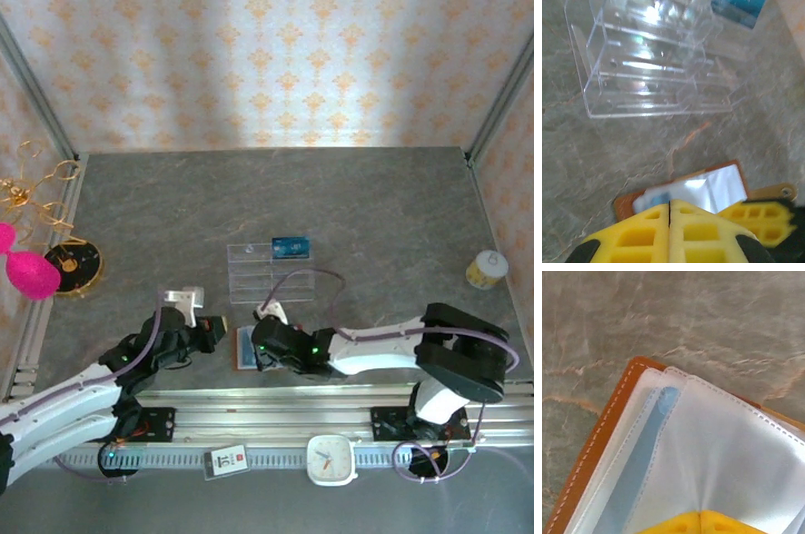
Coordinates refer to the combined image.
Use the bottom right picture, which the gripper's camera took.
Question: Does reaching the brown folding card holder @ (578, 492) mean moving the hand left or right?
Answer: left

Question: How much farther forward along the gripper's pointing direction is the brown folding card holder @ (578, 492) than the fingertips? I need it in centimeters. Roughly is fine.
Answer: 3

